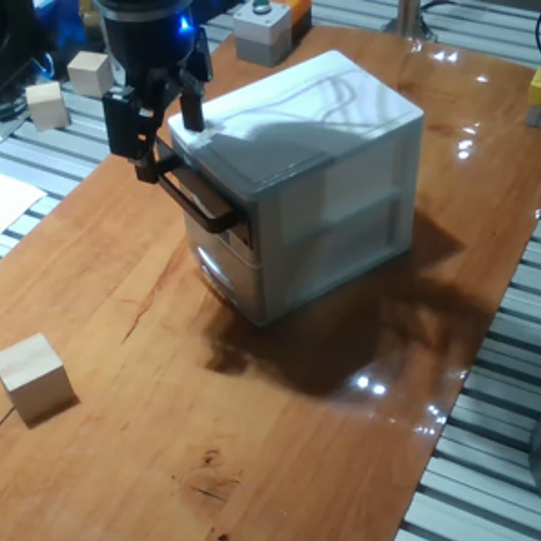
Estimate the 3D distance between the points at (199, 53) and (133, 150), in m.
0.132
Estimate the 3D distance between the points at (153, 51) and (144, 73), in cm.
2.5
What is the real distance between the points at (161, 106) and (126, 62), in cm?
5.0
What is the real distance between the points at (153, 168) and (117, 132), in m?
0.060
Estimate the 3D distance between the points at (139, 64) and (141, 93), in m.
0.026
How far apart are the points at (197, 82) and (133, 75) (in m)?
0.088
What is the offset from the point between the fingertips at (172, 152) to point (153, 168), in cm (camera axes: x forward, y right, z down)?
-4.4, -1.1, 2.5
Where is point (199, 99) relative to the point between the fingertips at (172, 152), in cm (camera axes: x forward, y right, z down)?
-0.4, 2.7, -5.1
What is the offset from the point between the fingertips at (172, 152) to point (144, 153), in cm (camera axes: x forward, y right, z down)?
-6.4, -1.7, 1.5
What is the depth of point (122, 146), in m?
0.752
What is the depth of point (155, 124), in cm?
75.6
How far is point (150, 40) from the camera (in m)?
0.700
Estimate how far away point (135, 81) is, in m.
0.731
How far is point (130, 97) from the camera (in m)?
0.728
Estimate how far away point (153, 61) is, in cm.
71.4
